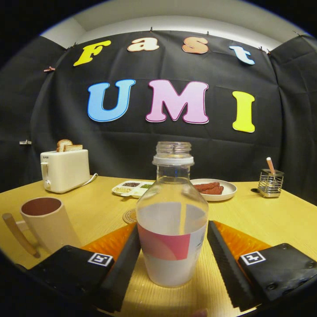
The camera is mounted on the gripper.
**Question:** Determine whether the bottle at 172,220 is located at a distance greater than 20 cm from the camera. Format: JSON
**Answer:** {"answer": false}

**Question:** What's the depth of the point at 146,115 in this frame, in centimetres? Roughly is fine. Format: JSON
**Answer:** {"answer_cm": 75}

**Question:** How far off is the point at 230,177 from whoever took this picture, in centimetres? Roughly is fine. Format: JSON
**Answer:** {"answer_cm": 72}

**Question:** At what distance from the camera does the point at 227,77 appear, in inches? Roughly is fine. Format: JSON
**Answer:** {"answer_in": 27}

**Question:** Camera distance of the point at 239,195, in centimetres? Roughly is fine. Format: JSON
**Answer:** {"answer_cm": 43}

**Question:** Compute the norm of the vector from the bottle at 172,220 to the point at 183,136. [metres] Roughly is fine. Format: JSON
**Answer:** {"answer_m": 0.67}

